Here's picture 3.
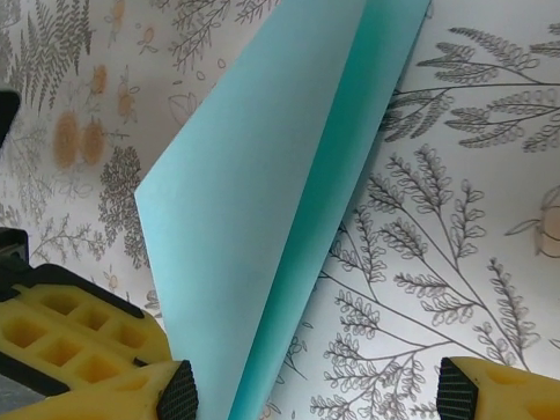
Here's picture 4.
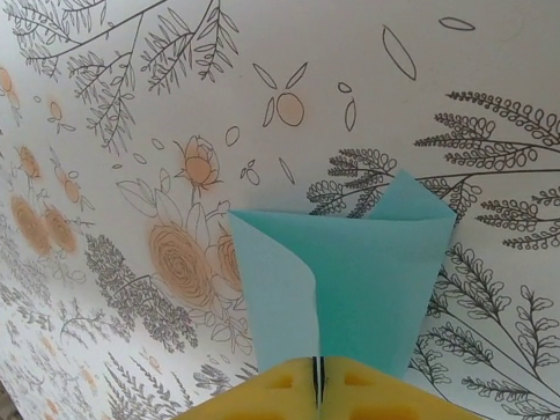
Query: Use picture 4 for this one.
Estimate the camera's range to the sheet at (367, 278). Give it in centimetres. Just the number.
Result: 12.1
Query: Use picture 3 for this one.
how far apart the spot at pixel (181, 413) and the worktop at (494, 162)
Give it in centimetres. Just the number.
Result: 10.2
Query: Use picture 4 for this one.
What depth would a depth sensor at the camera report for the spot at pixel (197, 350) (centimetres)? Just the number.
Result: 21.6
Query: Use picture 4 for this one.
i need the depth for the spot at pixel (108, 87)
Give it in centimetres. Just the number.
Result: 17.2
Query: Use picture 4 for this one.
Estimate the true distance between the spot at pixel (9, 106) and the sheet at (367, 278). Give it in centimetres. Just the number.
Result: 20.7
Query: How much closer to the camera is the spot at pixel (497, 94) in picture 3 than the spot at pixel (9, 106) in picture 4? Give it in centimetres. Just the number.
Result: 10.9
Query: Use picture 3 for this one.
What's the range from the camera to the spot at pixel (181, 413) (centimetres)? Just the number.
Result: 8.8
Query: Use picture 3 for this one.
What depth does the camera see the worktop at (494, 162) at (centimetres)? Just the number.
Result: 12.4
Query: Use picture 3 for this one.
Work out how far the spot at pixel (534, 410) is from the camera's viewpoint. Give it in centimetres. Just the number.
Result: 6.8
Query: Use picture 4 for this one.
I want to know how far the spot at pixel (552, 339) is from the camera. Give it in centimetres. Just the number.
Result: 10.0
